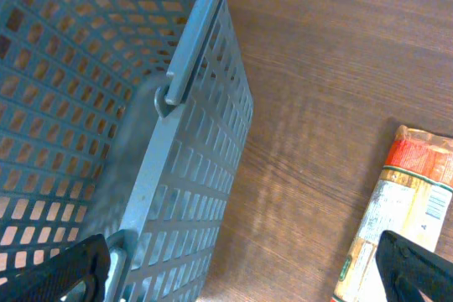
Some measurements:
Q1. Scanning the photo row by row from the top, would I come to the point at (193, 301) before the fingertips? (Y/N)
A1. N

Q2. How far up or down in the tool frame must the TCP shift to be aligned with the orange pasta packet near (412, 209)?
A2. Down: 5.3 inches

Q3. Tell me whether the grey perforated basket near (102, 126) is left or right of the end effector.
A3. Left

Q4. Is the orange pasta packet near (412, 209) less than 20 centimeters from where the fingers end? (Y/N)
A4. N

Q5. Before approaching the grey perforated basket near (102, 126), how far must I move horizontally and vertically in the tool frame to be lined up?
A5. Left: 9.3 inches, then down: 3.4 inches

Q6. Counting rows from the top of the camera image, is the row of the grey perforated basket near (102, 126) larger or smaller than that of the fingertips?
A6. Smaller

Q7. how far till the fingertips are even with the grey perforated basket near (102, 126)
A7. Approximately 13.8 inches

